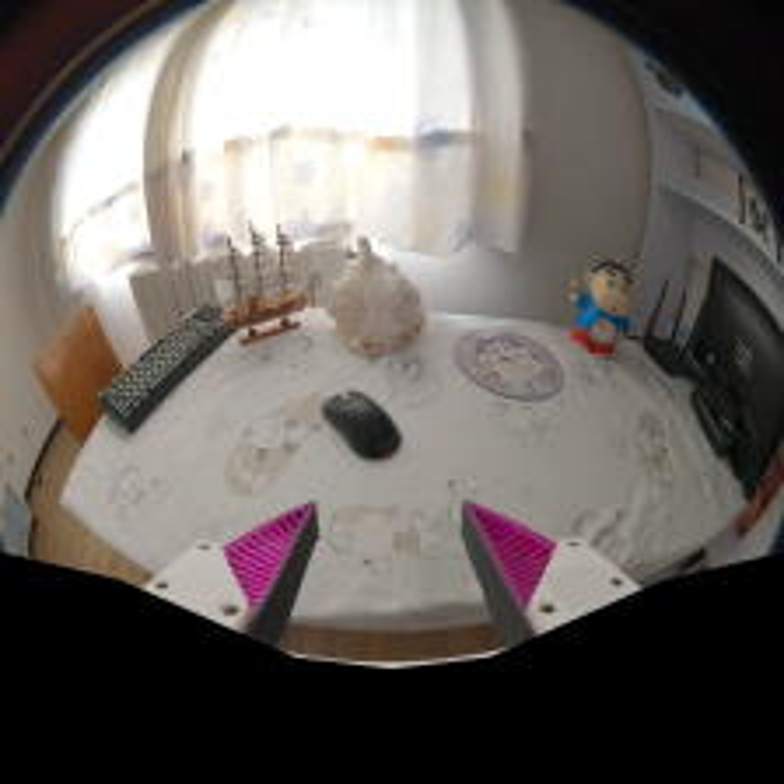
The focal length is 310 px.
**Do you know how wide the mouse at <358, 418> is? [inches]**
approx. 2.6 in

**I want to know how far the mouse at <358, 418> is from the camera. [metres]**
approx. 0.402 m

